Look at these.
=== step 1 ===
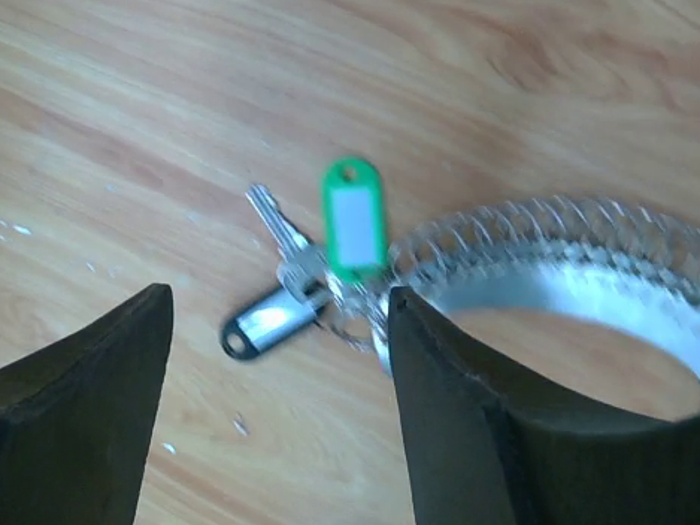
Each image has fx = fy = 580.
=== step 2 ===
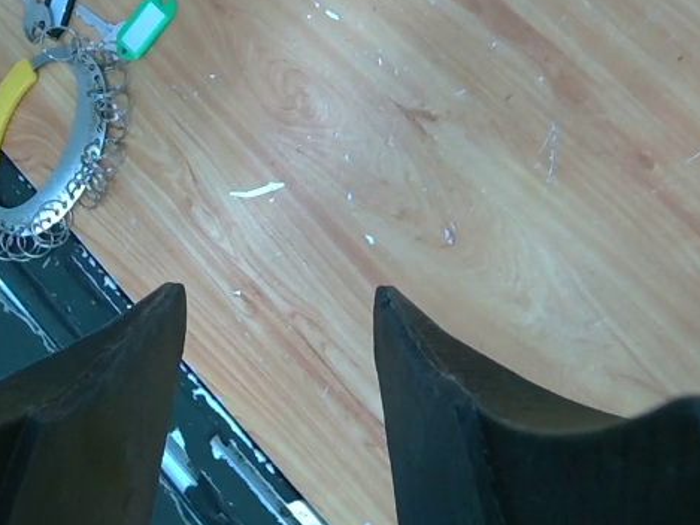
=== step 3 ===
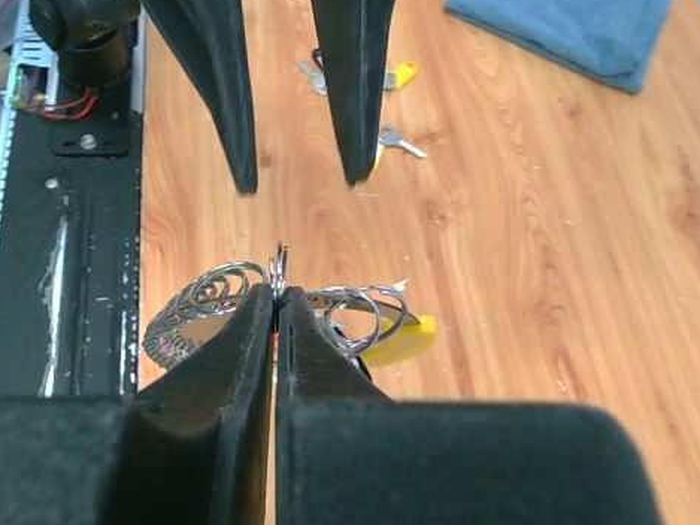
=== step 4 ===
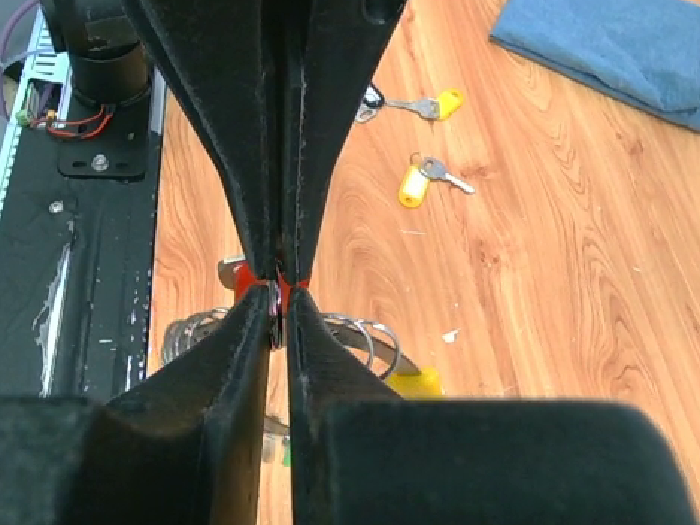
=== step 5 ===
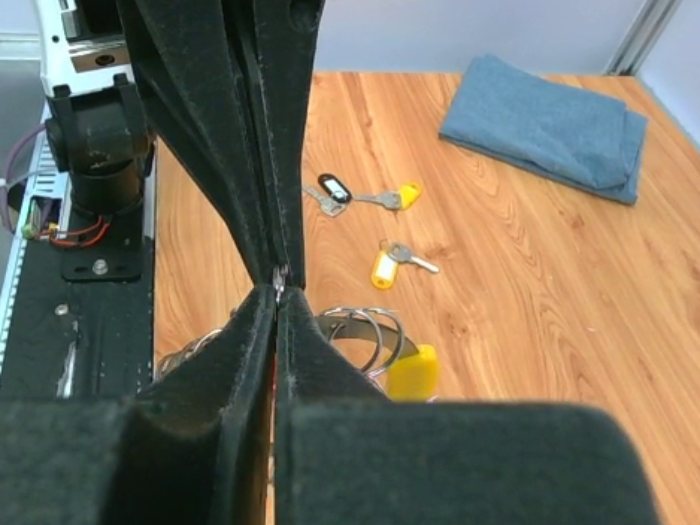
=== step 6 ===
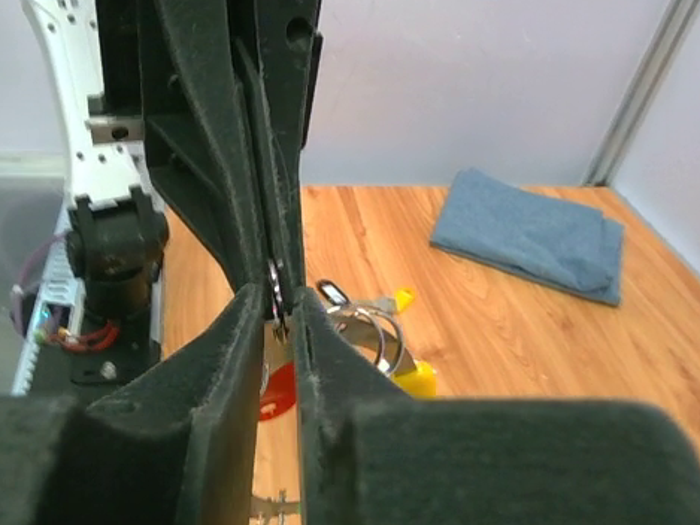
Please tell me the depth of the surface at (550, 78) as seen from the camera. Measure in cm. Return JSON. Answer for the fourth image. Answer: {"estimate_cm": 62.6}
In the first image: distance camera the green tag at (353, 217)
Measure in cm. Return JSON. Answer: {"estimate_cm": 21.9}
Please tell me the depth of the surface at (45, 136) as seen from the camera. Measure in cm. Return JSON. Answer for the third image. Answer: {"estimate_cm": 51.1}
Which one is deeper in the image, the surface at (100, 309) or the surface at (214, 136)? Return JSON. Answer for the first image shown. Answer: {"estimate": "surface at (100, 309)"}
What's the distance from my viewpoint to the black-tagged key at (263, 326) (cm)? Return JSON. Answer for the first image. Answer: {"estimate_cm": 23.9}
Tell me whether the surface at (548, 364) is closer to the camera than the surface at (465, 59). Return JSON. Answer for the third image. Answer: {"estimate": true}
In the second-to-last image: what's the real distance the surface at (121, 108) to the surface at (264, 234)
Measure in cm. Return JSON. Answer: {"estimate_cm": 36.3}
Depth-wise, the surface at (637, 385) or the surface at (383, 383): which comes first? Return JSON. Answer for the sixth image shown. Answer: {"estimate": "surface at (383, 383)"}
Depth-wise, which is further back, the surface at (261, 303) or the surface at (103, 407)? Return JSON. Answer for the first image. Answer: {"estimate": "surface at (261, 303)"}
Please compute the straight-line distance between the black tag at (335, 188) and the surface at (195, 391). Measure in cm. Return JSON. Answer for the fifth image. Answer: {"estimate_cm": 56.5}
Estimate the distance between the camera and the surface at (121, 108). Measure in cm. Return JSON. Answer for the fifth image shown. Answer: {"estimate_cm": 45.6}
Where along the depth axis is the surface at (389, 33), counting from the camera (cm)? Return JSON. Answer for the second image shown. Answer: {"estimate_cm": 30.7}
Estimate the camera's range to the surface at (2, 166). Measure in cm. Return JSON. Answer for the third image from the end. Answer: {"estimate_cm": 44.7}
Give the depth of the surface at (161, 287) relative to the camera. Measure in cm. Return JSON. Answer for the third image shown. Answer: {"estimate_cm": 48.2}
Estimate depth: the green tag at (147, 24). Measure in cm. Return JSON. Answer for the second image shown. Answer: {"estimate_cm": 33.5}
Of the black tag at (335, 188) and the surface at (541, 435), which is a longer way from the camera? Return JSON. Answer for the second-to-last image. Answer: {"estimate": "black tag at (335, 188)"}
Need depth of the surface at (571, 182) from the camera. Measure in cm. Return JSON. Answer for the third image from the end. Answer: {"estimate_cm": 56.1}
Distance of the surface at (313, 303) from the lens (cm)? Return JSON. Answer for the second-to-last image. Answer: {"estimate_cm": 54.3}
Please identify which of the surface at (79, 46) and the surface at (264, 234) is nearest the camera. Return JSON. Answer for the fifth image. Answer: {"estimate": "surface at (264, 234)"}
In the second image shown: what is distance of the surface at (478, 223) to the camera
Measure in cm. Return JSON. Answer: {"estimate_cm": 30.9}
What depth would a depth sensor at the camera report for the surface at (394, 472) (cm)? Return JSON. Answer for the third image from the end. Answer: {"estimate_cm": 3.2}
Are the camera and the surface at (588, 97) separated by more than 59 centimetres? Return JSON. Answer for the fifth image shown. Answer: {"estimate": true}
